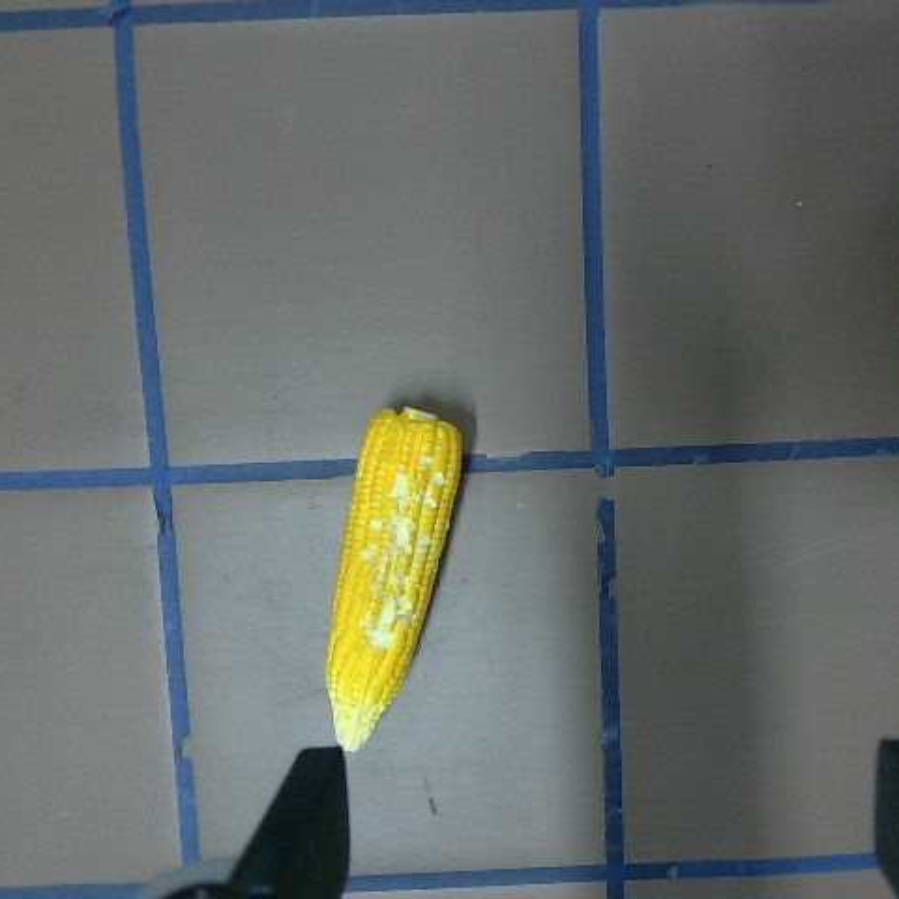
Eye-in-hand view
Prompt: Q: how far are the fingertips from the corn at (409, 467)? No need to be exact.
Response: The gap is 28 centimetres.

